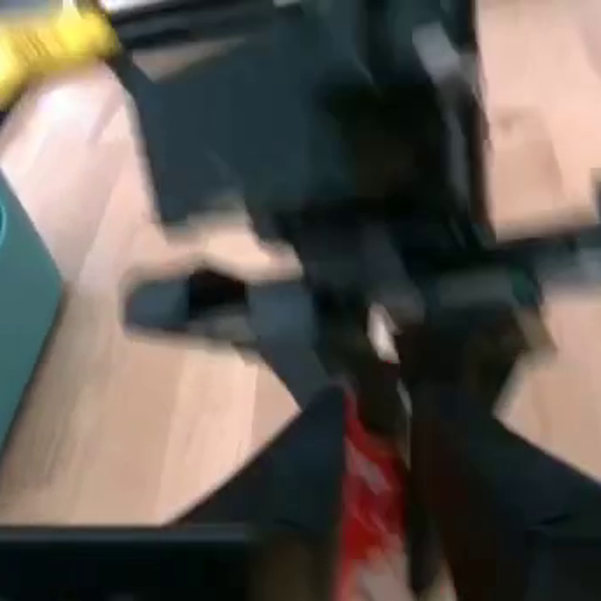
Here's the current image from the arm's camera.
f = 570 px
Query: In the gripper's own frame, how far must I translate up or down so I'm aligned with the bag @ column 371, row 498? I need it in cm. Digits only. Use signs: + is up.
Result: -4.0
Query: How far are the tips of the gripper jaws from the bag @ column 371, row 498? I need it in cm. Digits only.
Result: 4.9
